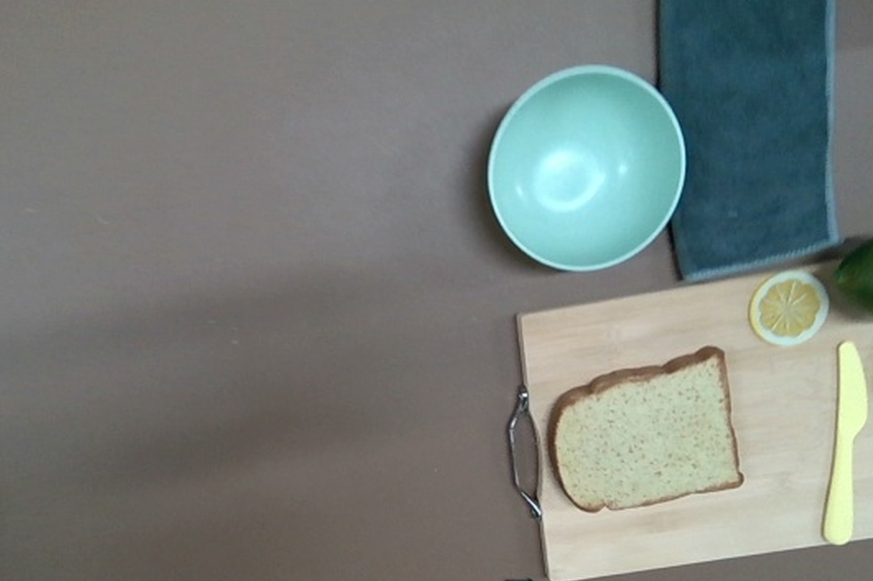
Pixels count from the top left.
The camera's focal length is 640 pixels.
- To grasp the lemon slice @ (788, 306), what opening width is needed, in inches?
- 2.4 inches
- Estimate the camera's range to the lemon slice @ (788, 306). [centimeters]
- 48.9 centimeters
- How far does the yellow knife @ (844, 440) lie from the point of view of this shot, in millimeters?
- 514 millimeters
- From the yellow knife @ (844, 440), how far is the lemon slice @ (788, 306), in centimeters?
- 12.6 centimeters
